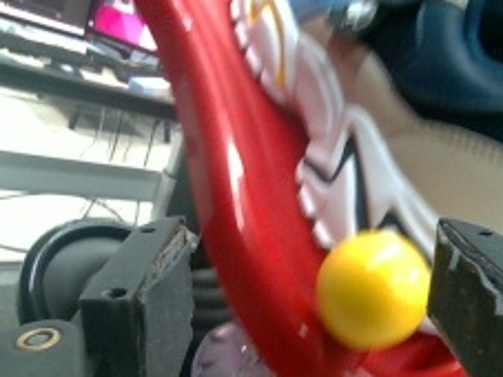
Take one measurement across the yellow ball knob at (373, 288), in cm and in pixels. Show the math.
Real size ~ 3.3 cm
Endpoints: (373, 229), (373, 349)
Size in the image = 349 - 229 = 120 px
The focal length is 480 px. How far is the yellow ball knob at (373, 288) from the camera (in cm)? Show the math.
Distance from the camera = focal length * real size / size in the image = 480 * 3.3 / 120 = 13.2 cm
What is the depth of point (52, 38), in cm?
147.8
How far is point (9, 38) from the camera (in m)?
1.309
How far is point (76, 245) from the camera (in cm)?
33.0
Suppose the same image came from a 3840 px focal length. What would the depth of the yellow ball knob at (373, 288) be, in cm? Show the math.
Distance from the camera = focal length * real size / size in the image = 3840 * 3.3 / 120 = 105.6 cm
